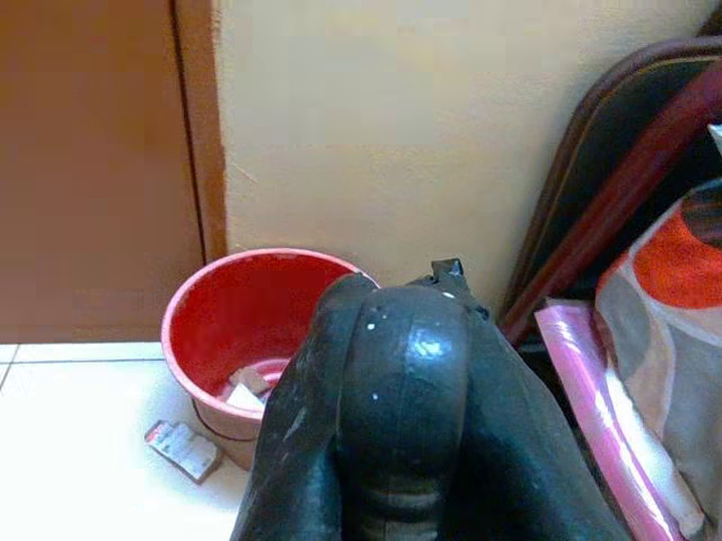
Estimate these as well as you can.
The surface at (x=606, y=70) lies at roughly 21 in from the camera.
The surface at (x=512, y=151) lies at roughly 24 in from the camera.
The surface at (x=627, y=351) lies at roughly 21 in from the camera.
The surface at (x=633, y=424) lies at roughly 20 in from the camera.
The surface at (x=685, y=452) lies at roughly 18 in from the camera.
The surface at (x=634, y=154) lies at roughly 20 in from the camera.
